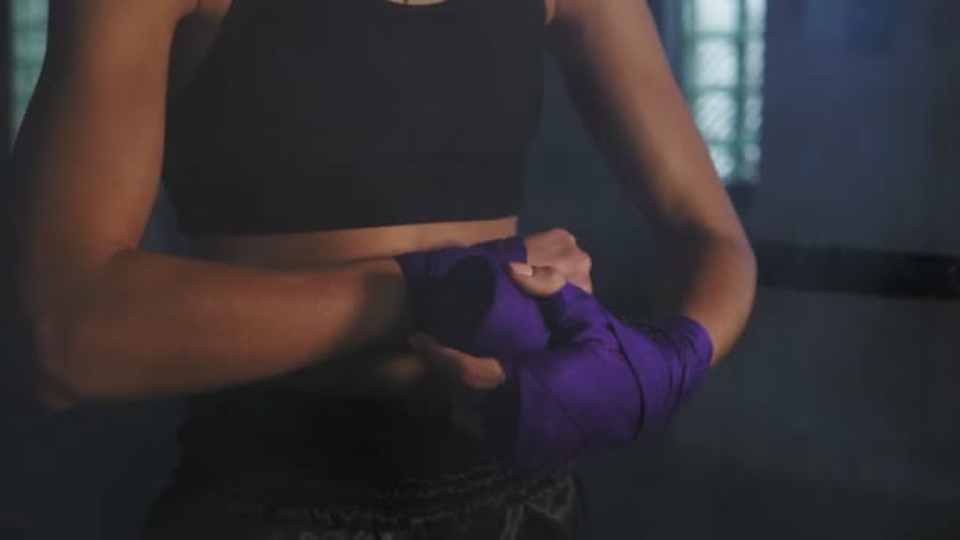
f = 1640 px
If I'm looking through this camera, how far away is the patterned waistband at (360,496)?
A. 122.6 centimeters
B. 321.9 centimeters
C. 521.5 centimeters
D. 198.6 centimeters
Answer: A
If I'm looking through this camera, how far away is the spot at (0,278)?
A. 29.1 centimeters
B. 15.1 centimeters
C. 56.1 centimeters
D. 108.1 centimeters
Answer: D
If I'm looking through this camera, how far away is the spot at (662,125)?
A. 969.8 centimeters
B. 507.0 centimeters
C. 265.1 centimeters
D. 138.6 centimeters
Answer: D
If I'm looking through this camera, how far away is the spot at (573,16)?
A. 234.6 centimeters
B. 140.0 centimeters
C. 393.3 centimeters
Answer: B
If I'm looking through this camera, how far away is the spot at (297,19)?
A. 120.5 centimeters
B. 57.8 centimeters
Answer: A
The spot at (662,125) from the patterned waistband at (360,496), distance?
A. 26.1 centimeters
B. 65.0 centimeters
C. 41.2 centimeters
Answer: C
